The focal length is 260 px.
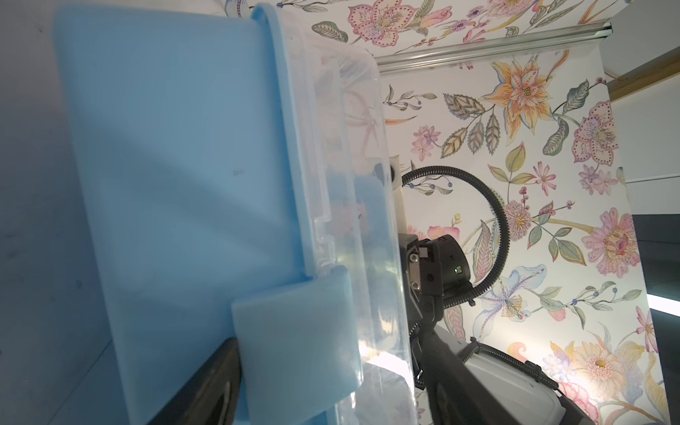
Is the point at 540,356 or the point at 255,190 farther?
the point at 540,356

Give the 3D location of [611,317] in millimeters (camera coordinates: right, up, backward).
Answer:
(717, -257, -712)

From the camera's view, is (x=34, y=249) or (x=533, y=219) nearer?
(x=34, y=249)

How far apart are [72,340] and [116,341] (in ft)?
0.26

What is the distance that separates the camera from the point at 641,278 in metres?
0.72

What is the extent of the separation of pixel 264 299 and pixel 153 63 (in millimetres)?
84

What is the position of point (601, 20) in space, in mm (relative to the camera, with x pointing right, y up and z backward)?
(700, 481, -700)

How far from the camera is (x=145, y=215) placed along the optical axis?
8.5cm

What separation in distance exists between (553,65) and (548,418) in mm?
818

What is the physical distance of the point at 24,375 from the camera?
10.9 centimetres

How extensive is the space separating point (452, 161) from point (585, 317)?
1.705 ft

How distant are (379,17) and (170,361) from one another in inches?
26.21

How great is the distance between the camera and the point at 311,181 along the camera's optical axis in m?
0.10

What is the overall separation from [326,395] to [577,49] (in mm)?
1053

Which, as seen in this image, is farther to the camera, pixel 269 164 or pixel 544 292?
pixel 544 292

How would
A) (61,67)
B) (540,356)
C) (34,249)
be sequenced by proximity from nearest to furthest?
(61,67) < (34,249) < (540,356)

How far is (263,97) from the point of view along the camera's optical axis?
0.322 ft

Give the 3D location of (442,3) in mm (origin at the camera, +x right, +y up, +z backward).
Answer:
(218, 419, -550)

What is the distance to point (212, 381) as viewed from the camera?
0.241 feet

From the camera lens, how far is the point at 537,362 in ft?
2.33

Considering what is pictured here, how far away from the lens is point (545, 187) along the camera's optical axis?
0.72 metres

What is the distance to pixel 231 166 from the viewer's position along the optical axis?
0.310 feet

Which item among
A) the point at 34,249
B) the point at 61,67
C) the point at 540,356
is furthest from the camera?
the point at 540,356
